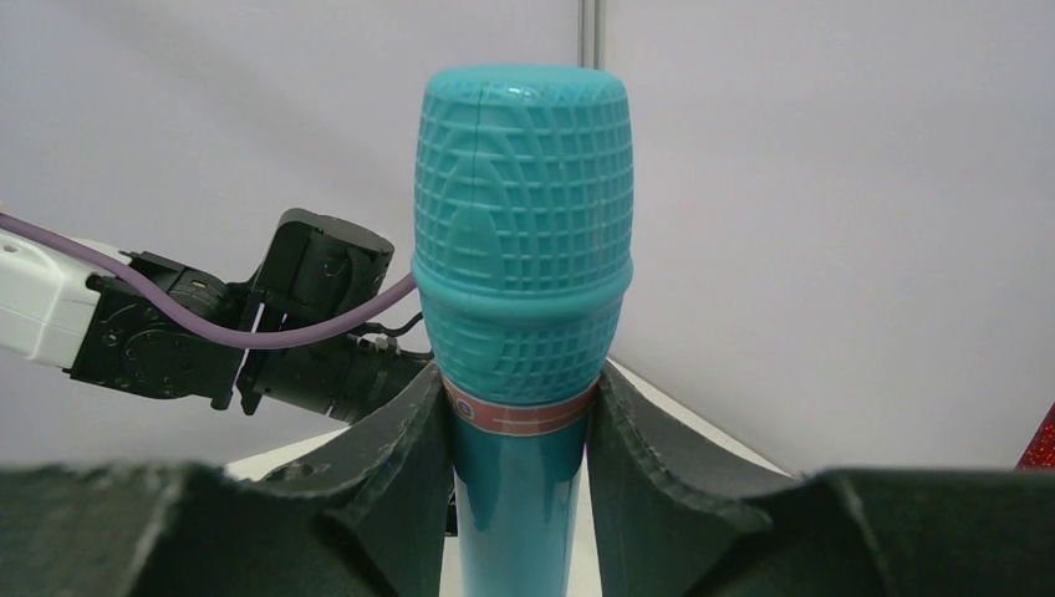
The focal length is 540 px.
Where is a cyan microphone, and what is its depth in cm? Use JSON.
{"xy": [525, 156], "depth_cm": 8.5}
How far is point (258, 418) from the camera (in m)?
0.674
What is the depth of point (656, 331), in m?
0.794
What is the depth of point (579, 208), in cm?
9.0
